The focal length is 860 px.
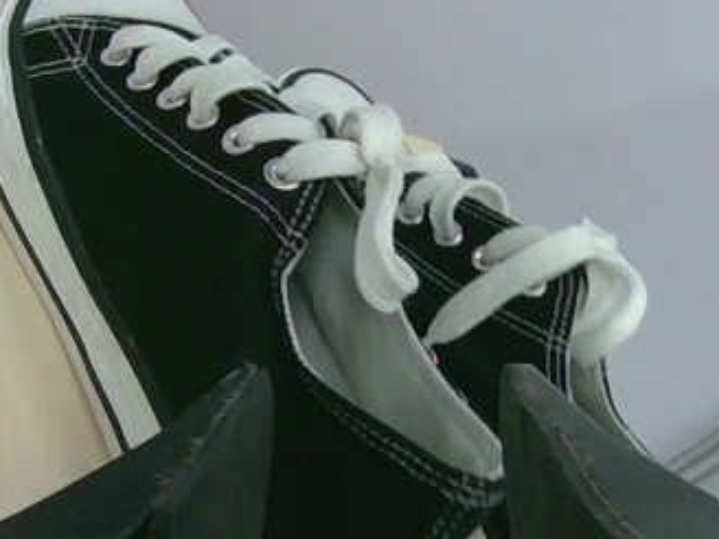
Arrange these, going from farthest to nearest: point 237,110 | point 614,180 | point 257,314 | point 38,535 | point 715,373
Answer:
1. point 715,373
2. point 614,180
3. point 237,110
4. point 257,314
5. point 38,535

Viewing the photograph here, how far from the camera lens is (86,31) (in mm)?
270

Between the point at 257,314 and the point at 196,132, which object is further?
the point at 196,132

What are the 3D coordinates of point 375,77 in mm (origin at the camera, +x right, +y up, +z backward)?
(10, 115, -515)

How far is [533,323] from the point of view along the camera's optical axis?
249 mm

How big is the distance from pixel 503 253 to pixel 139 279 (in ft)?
0.355

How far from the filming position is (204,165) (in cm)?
22.5

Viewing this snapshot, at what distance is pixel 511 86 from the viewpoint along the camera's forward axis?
0.539 m

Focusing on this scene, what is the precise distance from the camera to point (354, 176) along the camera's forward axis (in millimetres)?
217

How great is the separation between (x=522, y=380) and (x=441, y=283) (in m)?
0.132

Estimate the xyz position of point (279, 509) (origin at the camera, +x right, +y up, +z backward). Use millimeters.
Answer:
(-18, -55, -195)

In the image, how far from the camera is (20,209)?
248 millimetres

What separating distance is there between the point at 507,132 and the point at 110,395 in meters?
0.400

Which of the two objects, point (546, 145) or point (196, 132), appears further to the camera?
point (546, 145)

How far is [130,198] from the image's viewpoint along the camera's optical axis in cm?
23.4

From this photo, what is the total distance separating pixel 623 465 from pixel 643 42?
49.0 cm

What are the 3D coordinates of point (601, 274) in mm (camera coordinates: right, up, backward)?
(72, -2, -253)

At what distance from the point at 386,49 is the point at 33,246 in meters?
0.305

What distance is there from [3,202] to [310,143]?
0.099 meters

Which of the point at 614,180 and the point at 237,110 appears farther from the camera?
the point at 614,180

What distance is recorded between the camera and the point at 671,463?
1009 mm

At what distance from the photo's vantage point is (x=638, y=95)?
564mm

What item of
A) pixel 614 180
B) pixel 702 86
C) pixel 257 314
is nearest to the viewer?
pixel 257 314
